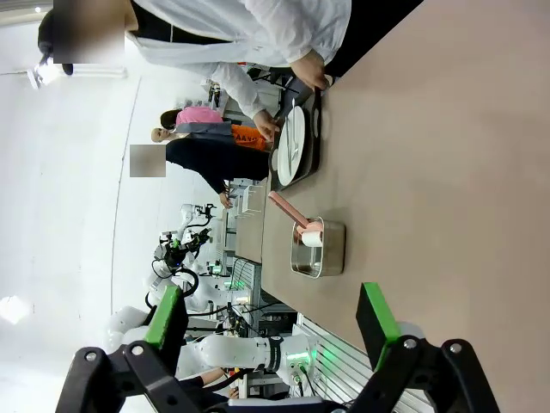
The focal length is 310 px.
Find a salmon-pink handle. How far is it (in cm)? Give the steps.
Position in the image: (289, 210)
Opposite edges: (269, 192), (306, 225)
Size in the image = sqrt((306 - 269)**2 + (225 - 192)**2) = 50 px
Actual size ~ 10.8 cm
Distance from the camera = focal length * actual size / size in the image = 310 * 10.8 / 50 = 67.0 cm
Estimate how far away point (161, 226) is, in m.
4.75
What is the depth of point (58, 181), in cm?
429.8
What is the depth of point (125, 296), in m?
4.45
